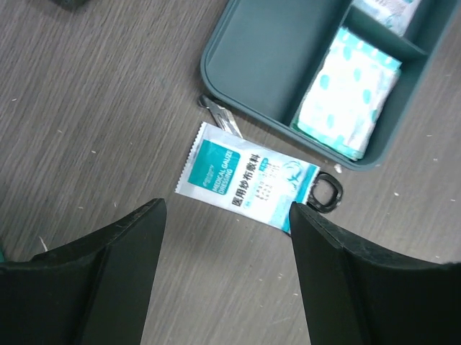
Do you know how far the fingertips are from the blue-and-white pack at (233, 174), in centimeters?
~7.3 cm

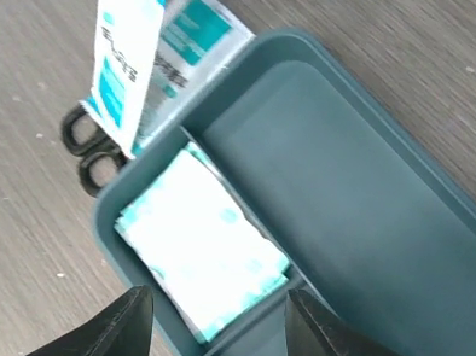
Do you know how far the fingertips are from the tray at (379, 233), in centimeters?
~12.3 cm

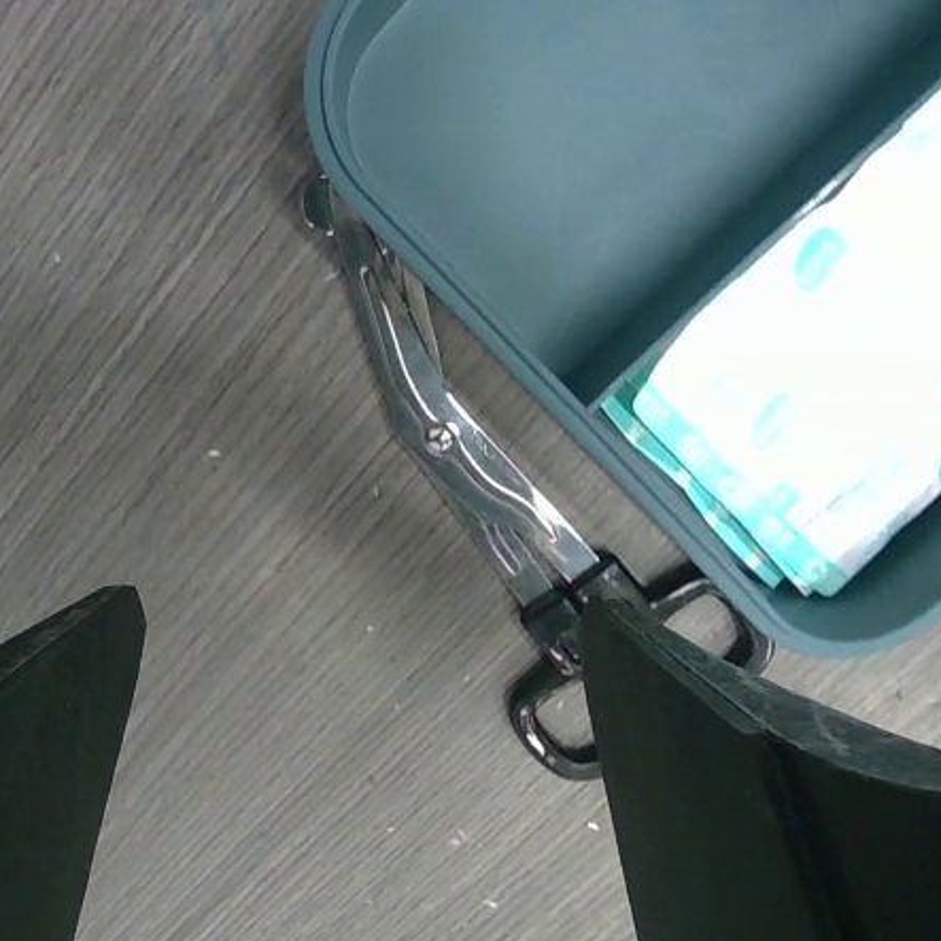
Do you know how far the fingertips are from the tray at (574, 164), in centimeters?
~9.4 cm

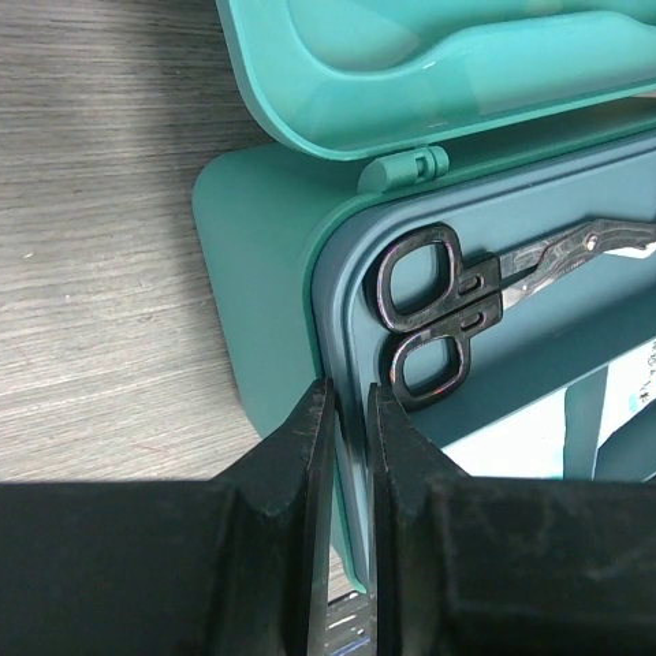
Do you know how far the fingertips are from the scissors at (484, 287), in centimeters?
~5.8 cm

